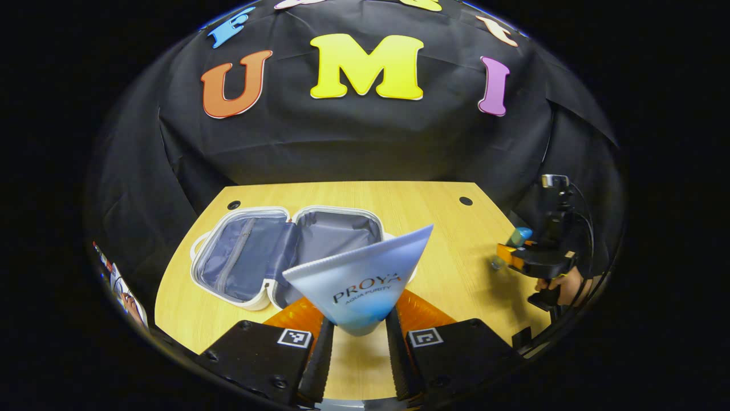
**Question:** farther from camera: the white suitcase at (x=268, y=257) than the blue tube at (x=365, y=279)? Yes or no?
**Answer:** yes

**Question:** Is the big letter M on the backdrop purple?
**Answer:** No, the M is yellow.

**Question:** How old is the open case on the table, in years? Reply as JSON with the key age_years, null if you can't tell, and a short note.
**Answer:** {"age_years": null, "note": "can't tell the case's age from a photo"}

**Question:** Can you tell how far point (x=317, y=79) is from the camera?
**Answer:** 40 cm

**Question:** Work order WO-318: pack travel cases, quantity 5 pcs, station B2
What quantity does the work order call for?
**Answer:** It calls for 5 pcs.

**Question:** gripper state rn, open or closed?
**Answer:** It's closed on a white and blue tube.

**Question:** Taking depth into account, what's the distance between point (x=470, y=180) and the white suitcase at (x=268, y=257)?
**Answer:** 77 cm

